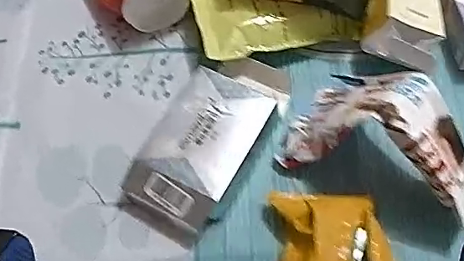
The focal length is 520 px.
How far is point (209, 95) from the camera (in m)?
0.341
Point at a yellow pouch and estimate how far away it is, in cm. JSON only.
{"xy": [332, 259], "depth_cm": 27.9}
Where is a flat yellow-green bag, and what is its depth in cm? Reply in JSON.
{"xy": [260, 19], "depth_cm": 38.0}
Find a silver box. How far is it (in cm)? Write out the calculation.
Pixel: (197, 149)
Endpoints: (167, 112), (247, 161)
Span in the image = √((247 - 167)² + (161 - 112)²) = 94 px
Physical span ≈ 6.2 cm
Depth = focal length × physical span / span in the image = 520 × 6.2 / 94 = 34.3 cm
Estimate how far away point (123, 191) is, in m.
0.310
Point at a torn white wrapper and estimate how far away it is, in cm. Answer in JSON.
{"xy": [415, 108], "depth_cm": 29.6}
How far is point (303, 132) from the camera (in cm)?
33.2
